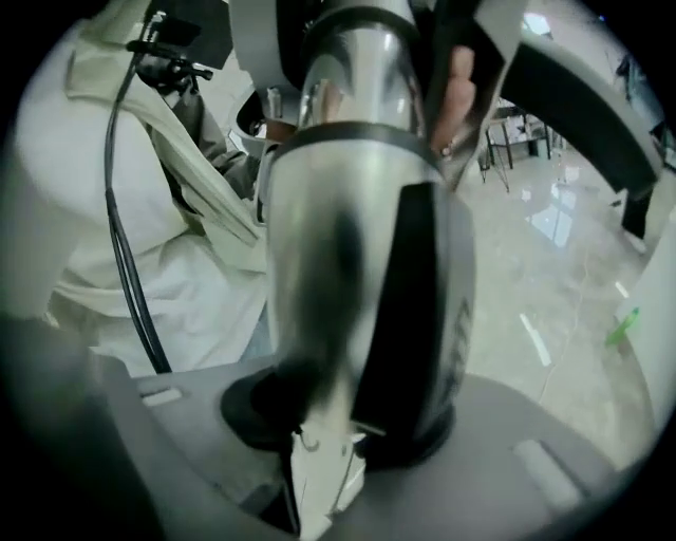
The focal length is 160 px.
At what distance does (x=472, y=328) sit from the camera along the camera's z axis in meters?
0.627
